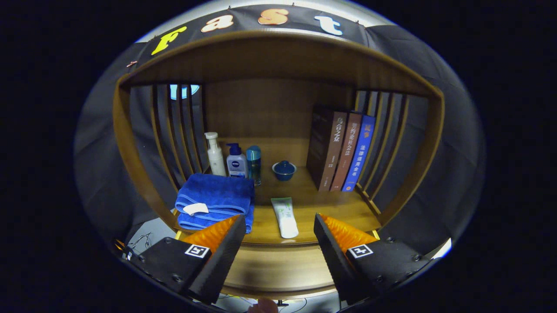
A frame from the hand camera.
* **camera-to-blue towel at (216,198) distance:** 29 cm.
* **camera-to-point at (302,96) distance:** 41 cm.
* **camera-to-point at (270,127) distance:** 47 cm.
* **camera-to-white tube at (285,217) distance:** 29 cm.
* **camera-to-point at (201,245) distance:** 7 cm.
